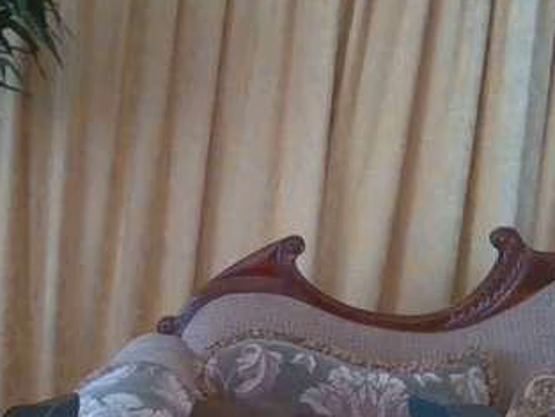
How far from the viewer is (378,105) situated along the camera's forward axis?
2443 millimetres

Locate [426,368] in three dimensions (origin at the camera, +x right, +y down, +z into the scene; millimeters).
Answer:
(362, 392, 1733)

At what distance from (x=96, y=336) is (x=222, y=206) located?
658 mm

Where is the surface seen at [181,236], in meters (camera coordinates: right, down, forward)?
(-0.339, 0.101, 2.444)

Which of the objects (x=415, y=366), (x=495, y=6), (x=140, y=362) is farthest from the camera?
(x=495, y=6)

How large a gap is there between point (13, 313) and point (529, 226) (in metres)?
1.820

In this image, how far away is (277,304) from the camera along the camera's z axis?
186.9 cm

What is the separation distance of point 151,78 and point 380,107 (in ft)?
2.596

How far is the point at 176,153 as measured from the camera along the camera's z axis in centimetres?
243.8

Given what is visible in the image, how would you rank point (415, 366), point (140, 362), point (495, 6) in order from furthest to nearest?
point (495, 6)
point (415, 366)
point (140, 362)

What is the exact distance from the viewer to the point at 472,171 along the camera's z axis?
2430 mm

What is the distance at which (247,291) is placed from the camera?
1.898 metres

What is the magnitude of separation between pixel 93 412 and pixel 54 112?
1470 millimetres

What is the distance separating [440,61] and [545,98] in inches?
14.38

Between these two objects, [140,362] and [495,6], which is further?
[495,6]

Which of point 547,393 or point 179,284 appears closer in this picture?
point 547,393

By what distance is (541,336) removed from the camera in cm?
184.7

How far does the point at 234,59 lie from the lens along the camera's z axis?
7.984 feet

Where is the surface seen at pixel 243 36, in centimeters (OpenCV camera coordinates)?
(-12.0, -58.8, 243.2)

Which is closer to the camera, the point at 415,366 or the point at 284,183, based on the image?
the point at 415,366

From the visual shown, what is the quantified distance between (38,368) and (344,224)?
3.989 ft

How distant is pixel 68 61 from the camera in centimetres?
238.8

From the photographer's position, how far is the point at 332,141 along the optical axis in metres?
2.428
